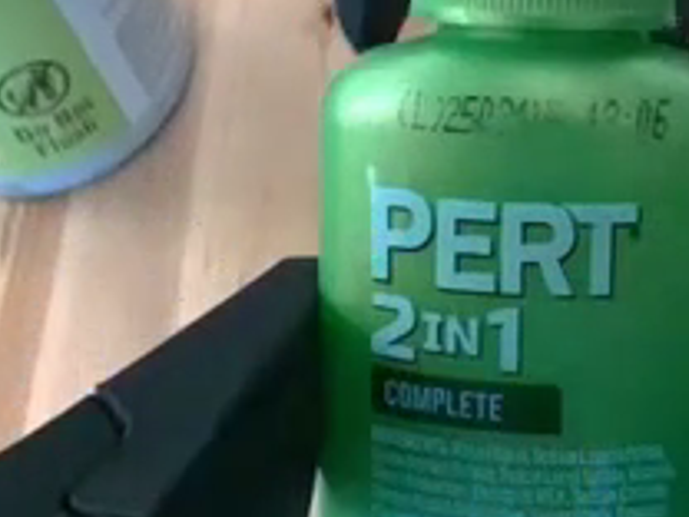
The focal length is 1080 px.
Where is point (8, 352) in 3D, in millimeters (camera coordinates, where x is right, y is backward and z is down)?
(-109, -364, 30)

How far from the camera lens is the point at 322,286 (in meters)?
0.100

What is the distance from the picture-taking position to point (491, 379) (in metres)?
0.089

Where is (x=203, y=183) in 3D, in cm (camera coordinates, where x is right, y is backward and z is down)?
(-4.8, -38.1, -2.7)

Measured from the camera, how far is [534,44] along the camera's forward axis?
0.291 feet

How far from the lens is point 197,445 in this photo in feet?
0.229

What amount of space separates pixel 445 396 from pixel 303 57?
1.051 feet

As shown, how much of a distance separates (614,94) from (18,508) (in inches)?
2.08

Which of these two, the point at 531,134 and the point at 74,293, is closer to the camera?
the point at 531,134

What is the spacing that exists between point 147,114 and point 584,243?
310 mm

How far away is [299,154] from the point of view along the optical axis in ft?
1.243

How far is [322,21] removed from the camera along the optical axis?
406mm

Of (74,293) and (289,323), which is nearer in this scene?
(289,323)

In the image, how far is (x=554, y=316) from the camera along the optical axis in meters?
0.087

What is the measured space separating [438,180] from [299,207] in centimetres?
28.3

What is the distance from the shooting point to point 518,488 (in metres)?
0.091

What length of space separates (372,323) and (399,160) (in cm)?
1.5

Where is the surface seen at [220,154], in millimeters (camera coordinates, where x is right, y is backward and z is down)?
(-43, -385, -38)

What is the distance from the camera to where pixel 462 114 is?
0.283 feet

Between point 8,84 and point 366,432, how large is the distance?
0.269 m
